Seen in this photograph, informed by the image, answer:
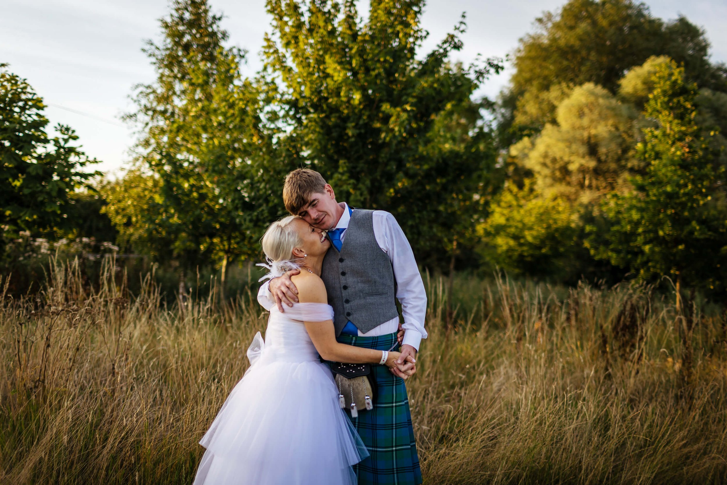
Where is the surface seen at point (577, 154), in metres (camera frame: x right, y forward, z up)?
(7.67, 16.23, 3.14)

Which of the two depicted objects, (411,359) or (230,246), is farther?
(230,246)

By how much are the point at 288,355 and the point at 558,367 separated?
275cm

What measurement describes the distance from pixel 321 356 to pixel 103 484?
1469 millimetres

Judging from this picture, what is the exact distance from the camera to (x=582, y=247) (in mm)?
12359

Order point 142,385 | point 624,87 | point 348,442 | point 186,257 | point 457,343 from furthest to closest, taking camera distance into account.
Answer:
point 624,87
point 186,257
point 457,343
point 142,385
point 348,442

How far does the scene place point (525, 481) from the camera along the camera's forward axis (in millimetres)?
2697

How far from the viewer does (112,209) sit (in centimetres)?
904

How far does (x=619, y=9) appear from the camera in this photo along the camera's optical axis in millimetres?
18469

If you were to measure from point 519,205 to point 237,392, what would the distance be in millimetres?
13425

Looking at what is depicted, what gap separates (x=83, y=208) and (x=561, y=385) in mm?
17821

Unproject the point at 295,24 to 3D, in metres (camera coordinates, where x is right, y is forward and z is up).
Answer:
(-0.77, 5.13, 2.47)

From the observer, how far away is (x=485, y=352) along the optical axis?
4.47m

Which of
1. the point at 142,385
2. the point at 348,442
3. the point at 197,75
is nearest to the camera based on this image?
the point at 348,442

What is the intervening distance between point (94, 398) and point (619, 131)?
56.8 feet

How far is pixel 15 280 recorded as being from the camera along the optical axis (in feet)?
16.0

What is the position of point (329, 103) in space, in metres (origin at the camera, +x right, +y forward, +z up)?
(-0.37, 4.98, 1.53)

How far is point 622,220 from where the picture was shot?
7.37 meters

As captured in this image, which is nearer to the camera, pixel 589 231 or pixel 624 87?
pixel 589 231

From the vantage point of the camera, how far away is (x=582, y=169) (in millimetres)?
16469

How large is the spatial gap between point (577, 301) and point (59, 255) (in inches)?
274

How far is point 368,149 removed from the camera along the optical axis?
5070mm

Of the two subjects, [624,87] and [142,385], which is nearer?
[142,385]
